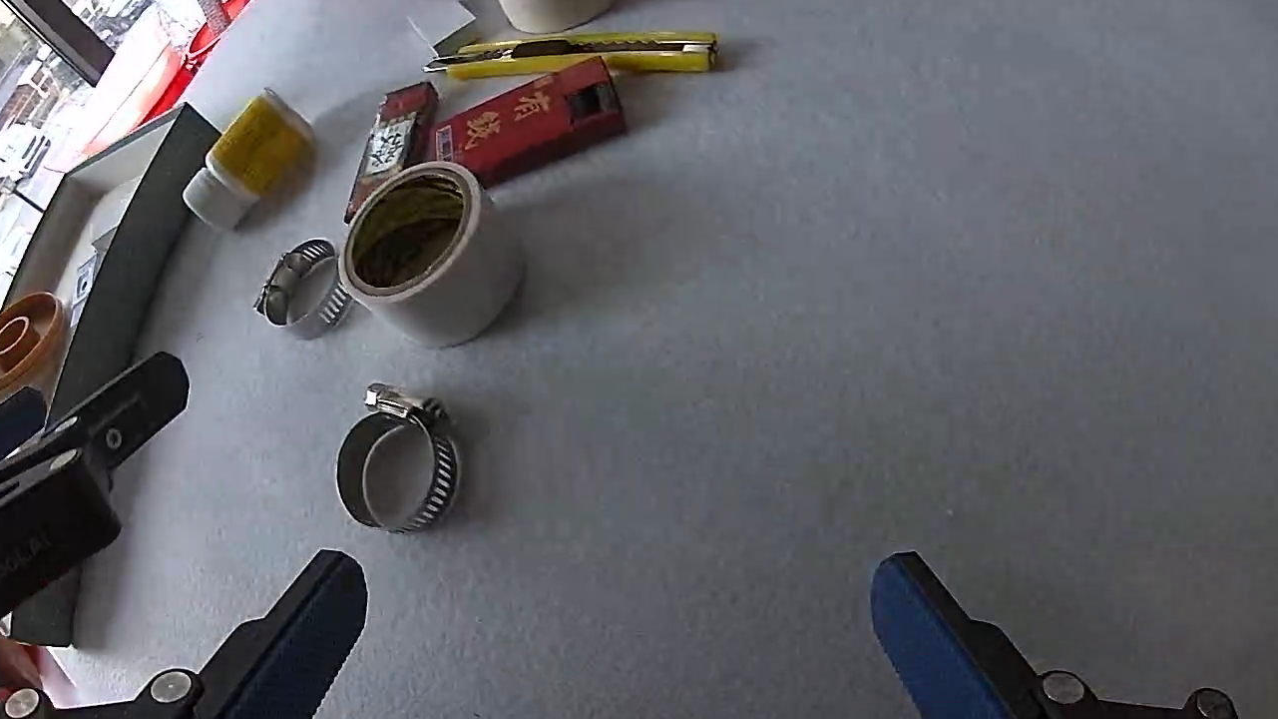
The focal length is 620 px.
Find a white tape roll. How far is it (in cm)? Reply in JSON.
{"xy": [431, 235], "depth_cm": 18.4}
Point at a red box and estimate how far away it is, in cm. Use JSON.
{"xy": [559, 113], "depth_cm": 18.7}
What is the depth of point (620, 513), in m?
0.147
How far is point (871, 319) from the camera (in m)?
0.147
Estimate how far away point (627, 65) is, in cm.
19.8
